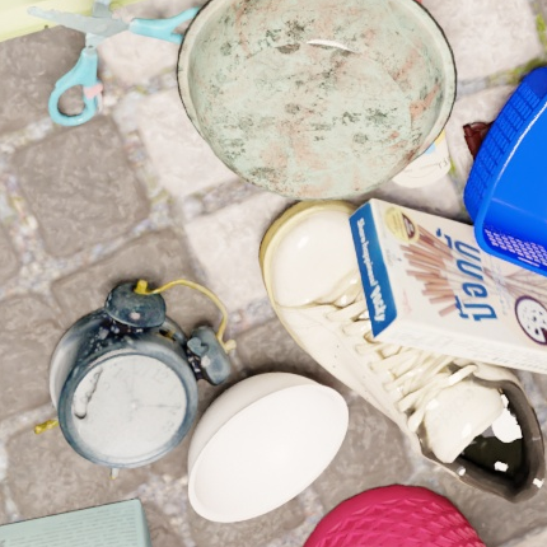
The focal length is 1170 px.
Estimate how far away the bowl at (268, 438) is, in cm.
72.3
